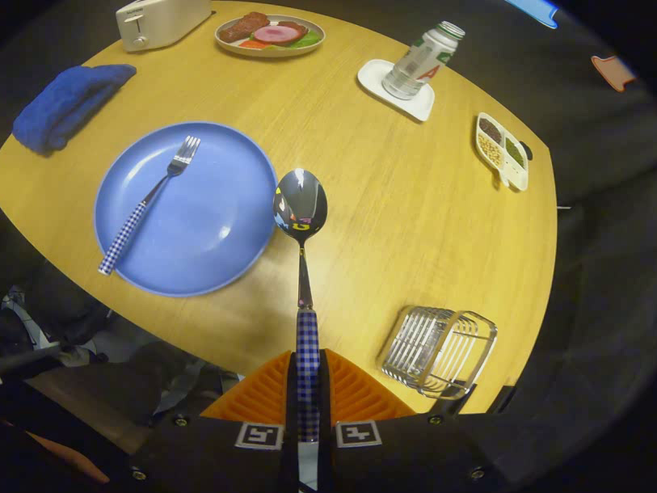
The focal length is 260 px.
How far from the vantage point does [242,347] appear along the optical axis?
0.849ft

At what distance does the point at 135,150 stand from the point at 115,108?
0.163m

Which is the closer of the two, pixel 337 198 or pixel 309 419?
pixel 309 419

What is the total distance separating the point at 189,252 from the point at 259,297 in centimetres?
9.3

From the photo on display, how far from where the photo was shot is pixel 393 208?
33.1 centimetres

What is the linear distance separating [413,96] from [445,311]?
38.0cm

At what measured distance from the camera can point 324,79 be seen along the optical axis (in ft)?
1.116

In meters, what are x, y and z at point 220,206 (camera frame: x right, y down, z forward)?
(-0.116, -0.050, 0.267)

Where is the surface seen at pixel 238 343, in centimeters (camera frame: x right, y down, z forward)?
(-9.6, 12.1, 25.8)

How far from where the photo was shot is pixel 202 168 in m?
0.264

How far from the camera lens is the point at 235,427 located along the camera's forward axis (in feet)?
0.199

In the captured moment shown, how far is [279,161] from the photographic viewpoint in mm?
304

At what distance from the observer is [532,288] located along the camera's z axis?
375 millimetres

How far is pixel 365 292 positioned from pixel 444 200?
0.629ft

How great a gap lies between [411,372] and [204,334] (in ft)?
0.727

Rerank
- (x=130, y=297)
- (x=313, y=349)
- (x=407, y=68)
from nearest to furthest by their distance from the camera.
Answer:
1. (x=313, y=349)
2. (x=130, y=297)
3. (x=407, y=68)

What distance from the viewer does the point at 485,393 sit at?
327 millimetres

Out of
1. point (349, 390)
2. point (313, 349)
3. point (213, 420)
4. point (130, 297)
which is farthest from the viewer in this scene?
point (130, 297)

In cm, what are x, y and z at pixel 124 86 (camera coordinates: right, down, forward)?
(-32.7, -30.8, 25.4)

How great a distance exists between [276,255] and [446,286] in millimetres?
229

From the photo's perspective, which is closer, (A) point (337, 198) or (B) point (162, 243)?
(B) point (162, 243)

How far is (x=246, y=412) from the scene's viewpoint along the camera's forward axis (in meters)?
0.076

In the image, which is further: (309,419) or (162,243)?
(162,243)
